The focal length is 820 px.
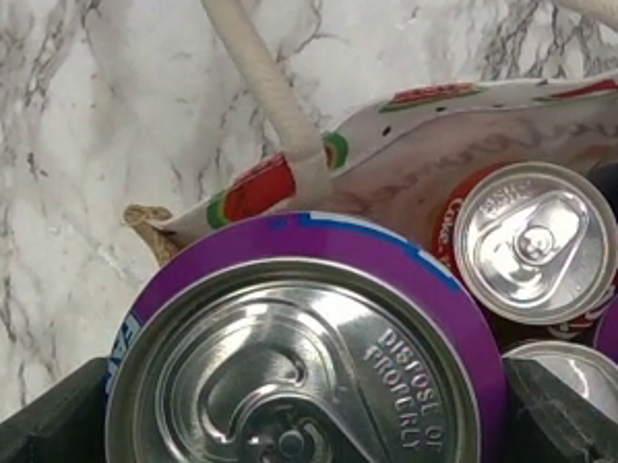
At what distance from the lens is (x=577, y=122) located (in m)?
0.257

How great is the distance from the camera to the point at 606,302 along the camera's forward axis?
263 millimetres

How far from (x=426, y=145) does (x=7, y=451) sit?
0.620ft

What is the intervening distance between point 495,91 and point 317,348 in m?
0.156

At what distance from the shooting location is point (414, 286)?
0.384 ft

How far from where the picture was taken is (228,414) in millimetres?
115

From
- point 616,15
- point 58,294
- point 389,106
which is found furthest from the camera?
point 58,294

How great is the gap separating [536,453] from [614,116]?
17.4 cm

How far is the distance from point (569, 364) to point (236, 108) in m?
0.226

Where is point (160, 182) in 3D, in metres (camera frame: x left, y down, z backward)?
(0.070, -0.023, -0.392)

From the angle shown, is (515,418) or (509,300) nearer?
(515,418)

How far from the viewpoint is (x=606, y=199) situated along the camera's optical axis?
0.272m

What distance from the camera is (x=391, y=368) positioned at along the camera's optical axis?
0.114 m

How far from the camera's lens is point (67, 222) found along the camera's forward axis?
1.279 feet

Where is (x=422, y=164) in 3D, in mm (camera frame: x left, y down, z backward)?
(-38, -22, -270)

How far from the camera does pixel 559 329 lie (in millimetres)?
260

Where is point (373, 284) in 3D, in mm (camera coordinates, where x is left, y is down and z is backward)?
(-9, 7, -114)

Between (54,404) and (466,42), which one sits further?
(466,42)

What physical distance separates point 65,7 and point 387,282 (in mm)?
345

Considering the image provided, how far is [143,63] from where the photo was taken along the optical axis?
404mm

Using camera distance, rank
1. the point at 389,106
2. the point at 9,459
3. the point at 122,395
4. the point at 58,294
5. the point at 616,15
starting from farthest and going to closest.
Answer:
the point at 58,294
the point at 389,106
the point at 616,15
the point at 122,395
the point at 9,459

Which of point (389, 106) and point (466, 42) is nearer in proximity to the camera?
point (389, 106)
